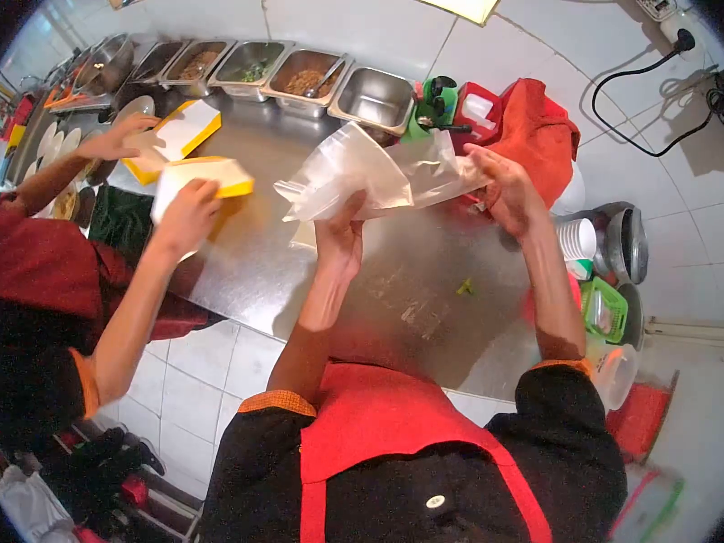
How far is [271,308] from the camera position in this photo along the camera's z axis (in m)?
0.544

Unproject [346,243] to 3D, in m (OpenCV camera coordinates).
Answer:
(-0.020, -0.036, 0.349)

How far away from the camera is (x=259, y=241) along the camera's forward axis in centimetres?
55.0

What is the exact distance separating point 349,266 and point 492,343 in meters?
0.441

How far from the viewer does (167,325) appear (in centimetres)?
63.5

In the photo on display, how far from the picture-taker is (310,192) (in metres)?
0.331

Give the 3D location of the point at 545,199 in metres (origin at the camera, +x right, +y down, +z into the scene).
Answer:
(0.344, -0.141, 0.429)

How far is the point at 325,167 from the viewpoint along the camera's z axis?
0.322m

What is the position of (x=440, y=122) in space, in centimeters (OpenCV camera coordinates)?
(15.1, -29.3, 47.3)

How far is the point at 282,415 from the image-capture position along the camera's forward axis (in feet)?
1.058

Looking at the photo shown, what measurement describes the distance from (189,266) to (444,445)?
0.658 m

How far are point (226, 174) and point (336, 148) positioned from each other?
0.854 ft

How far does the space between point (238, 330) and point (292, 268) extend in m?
0.994

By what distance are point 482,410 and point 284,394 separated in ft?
5.518

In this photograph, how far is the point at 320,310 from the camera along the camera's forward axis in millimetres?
362

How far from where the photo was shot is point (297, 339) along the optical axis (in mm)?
364

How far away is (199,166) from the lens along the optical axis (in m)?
0.431
